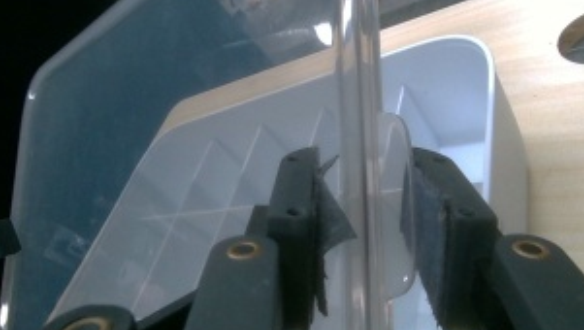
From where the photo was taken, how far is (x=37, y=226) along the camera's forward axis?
11.89 inches

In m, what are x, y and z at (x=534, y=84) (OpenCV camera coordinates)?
(0.156, -0.052, 0.258)

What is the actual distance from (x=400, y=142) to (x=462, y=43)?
14.3cm

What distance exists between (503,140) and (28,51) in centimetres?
133.5

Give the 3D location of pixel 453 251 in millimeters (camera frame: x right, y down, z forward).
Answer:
(29, 15, 73)

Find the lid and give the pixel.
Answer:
(204, 47)

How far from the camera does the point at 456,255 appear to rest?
0.07 metres

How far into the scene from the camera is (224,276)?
0.215ft

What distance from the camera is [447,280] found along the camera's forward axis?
0.245ft

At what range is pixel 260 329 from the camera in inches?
2.14

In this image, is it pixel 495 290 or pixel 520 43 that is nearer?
pixel 495 290

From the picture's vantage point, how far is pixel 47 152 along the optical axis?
302 mm

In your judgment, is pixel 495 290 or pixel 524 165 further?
pixel 524 165

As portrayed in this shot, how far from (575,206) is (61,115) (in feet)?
1.05

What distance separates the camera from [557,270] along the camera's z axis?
63 mm

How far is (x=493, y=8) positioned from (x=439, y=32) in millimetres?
45

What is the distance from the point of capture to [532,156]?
0.767 feet
